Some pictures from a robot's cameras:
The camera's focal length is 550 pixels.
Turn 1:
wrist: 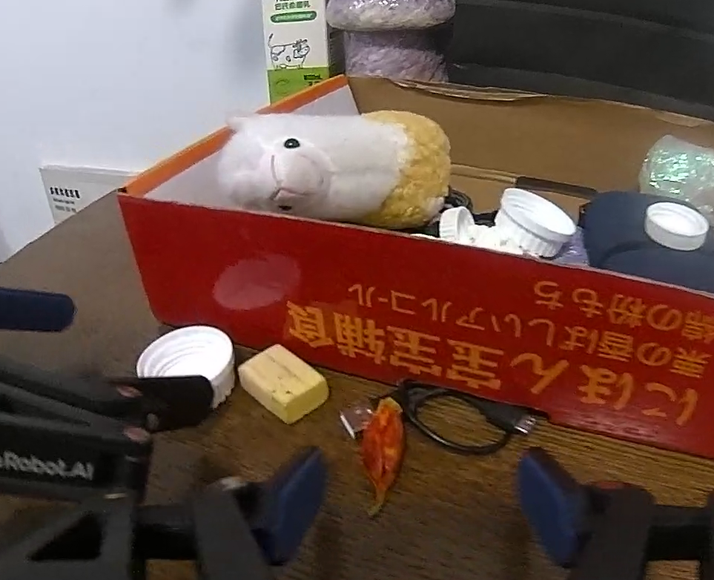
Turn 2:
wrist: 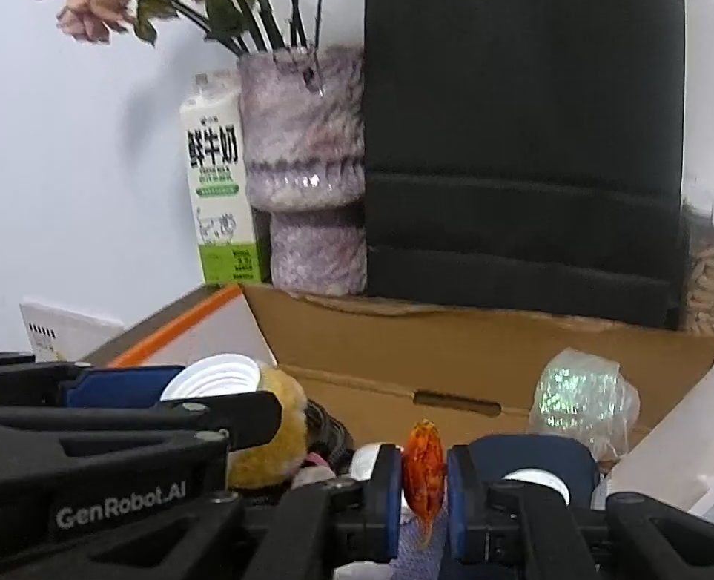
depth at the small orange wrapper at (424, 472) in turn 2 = 5.1 inches.
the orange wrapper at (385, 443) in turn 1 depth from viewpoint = 7.0 inches.
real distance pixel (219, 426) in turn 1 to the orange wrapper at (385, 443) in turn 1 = 2.7 inches.
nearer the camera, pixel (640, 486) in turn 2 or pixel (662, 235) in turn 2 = Pixel (640, 486) in turn 2.
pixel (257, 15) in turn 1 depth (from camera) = 26.3 inches.
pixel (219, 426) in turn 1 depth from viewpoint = 8.1 inches.
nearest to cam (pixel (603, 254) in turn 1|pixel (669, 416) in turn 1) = Pixel (669, 416) in turn 1.
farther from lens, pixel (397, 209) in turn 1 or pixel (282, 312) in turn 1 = Pixel (397, 209) in turn 1.
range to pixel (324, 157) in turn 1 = 9.0 inches.
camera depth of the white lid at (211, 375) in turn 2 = 8.0 inches.
